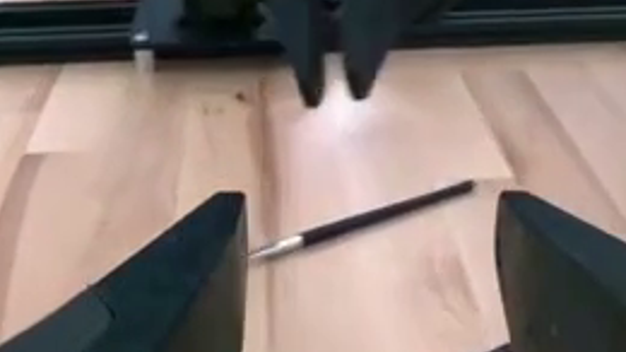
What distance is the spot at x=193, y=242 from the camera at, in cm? approximately 8.9 cm
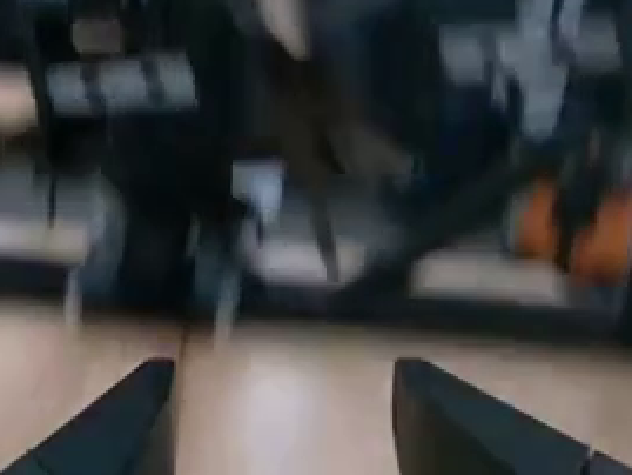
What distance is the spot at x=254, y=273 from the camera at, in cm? approximately 58.1 cm
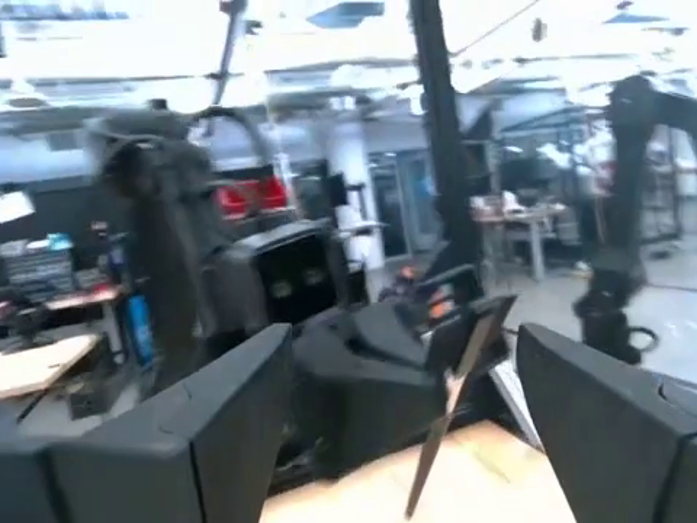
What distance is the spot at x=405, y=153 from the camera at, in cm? approximately 449.3 cm
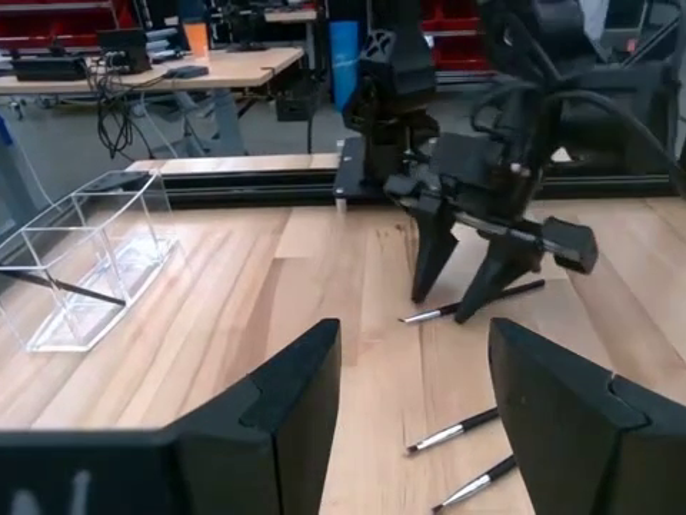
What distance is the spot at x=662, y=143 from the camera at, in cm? approximately 30.0 cm
